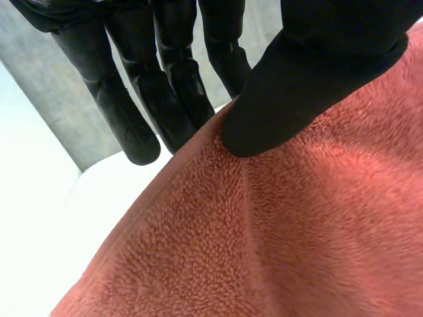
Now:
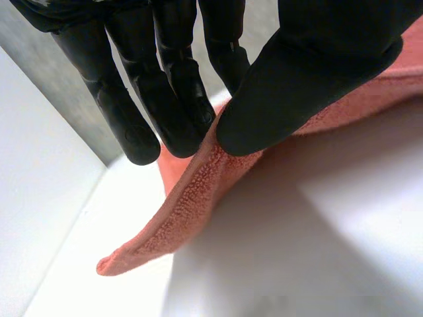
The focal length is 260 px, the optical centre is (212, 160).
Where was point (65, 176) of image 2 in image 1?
[42, 181]
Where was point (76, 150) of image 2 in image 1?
[53, 153]
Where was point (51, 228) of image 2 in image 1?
[26, 239]
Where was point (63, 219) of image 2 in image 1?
[38, 228]
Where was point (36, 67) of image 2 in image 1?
[20, 63]
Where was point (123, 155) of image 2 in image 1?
[100, 161]
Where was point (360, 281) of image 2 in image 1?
out of view
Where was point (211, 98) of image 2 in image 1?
hidden
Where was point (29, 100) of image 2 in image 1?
[10, 98]
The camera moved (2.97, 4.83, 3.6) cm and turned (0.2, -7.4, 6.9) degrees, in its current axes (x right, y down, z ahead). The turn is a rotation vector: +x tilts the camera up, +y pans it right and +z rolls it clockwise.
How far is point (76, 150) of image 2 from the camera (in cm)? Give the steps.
Match in image 1: (53, 153)
Lens distortion: small
With the camera's turn undone = (53, 153) rotated by (-0.2, 7.4, -6.9) degrees = (96, 170)
Disparity in x = 96 − 76 = 20 px
Pixels from centre = 96 − 212 = -116 px
Depth = (focal length × move right − pixels from centre × move ahead) ÷ disparity = (260 × 2.97 − (-116) × 3.6) ÷ 20 = (772.2 − (-417.6)) ÷ 20 = 1189.8 ÷ 20 = 59.5 cm
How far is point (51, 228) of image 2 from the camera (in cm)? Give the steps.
Match in image 1: (26, 239)
Lens distortion: small
With the camera's turn undone = (26, 239) rotated by (-0.2, 7.4, -6.9) degrees = (82, 252)
Disparity in x = 82 − 51 = 31 px
Pixels from centre = 82 − 212 = -130 px
Depth = (focal length × move right − pixels from centre × move ahead) ÷ disparity = (260 × 2.97 − (-130) × 3.6) ÷ 31 = (772.2 − (-468)) ÷ 31 = 1240.2 ÷ 31 = 40.0 cm
